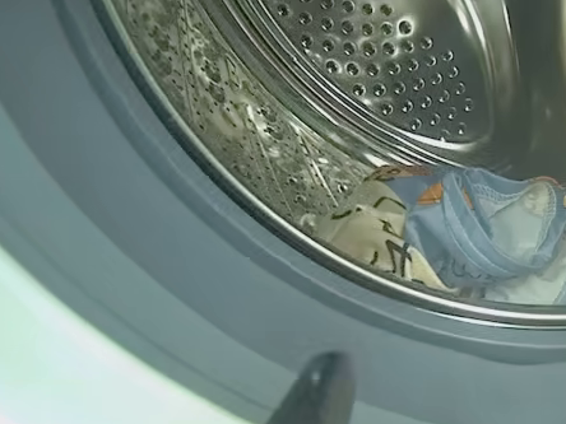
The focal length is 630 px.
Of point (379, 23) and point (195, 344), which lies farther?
point (379, 23)

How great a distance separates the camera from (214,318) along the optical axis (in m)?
0.181

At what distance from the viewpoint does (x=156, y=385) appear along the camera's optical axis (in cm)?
19.4

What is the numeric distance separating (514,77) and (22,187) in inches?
15.19

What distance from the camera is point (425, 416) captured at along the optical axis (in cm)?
19.2

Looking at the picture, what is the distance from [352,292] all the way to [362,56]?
296mm

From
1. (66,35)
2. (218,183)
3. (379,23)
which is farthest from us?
(379,23)

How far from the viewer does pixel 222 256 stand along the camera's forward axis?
201 millimetres

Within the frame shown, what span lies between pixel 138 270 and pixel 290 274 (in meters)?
0.062

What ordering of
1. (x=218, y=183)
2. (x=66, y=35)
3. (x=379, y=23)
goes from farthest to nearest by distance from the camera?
(x=379, y=23), (x=218, y=183), (x=66, y=35)

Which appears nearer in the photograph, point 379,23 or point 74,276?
point 74,276

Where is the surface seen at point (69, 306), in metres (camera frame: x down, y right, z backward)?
(0.024, -0.052, -0.181)

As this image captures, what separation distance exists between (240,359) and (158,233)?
4.0 centimetres

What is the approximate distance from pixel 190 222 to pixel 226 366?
0.140ft

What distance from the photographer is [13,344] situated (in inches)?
7.58

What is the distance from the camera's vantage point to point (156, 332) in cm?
18.2

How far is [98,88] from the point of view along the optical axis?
7.17 inches

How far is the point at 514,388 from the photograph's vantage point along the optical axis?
8.00 inches

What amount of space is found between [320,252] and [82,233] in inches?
3.82

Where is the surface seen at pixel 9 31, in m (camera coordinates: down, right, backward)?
(-0.037, -0.054, -0.154)

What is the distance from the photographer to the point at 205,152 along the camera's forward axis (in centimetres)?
22.5

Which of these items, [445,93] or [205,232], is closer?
[205,232]

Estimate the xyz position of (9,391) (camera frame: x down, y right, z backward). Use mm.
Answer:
(51, -74, -204)
